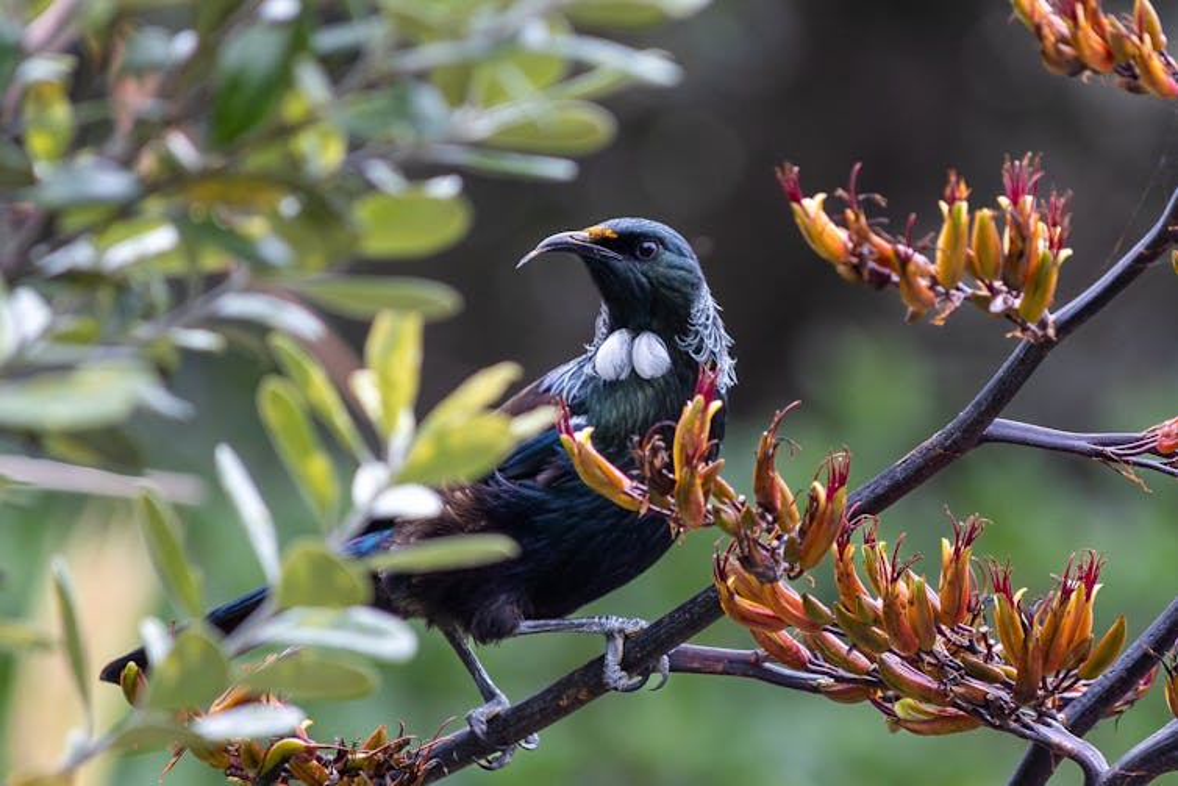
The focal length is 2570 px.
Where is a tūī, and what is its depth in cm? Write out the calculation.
Position in the image: (542, 472)
Edge pixels: (449, 636), (697, 261)
Size in the image = sqrt((697 - 449)^2 + (636 - 261)^2) = 450 px
Actual size: about 15.5 cm
Distance = focal length * actual size / size in the image = 2570 * 15.5 / 450 = 88.5 cm
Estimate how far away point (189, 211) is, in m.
0.518
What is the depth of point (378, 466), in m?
0.514
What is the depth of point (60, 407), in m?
0.472
